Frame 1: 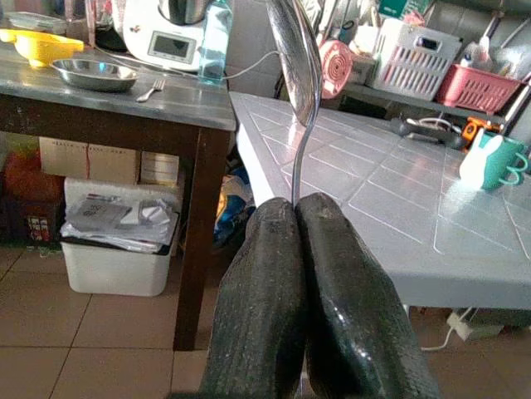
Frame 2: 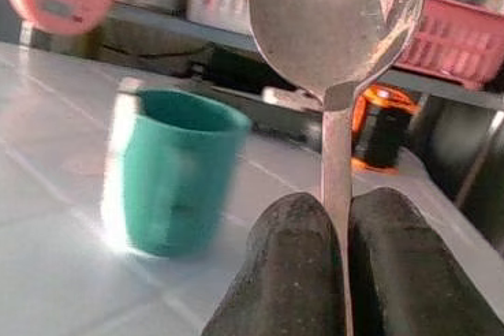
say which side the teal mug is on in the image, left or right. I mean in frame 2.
Left

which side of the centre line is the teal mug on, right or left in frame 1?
Right

